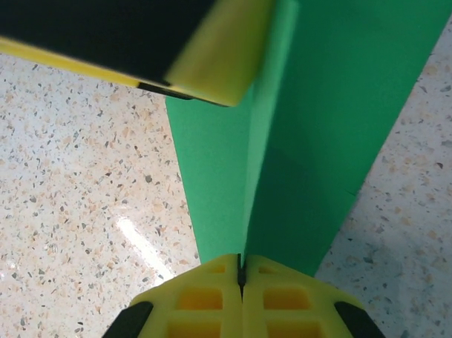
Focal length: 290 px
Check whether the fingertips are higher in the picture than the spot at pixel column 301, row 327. yes
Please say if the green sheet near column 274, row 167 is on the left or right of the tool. right
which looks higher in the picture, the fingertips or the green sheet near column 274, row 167 the green sheet near column 274, row 167
